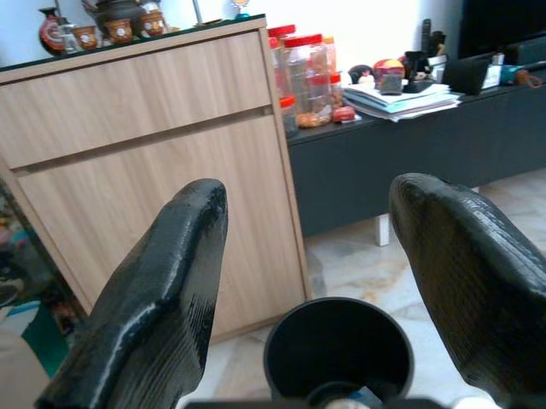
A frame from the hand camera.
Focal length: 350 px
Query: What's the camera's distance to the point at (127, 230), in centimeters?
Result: 80.3 centimeters
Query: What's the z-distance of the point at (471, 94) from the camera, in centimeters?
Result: 108.2 centimeters
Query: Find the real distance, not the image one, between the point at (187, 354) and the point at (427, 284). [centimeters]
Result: 5.6 centimeters
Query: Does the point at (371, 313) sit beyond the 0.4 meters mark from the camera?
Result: yes
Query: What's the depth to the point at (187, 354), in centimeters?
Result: 6.5 centimeters
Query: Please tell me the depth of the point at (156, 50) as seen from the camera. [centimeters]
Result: 65.2 centimeters
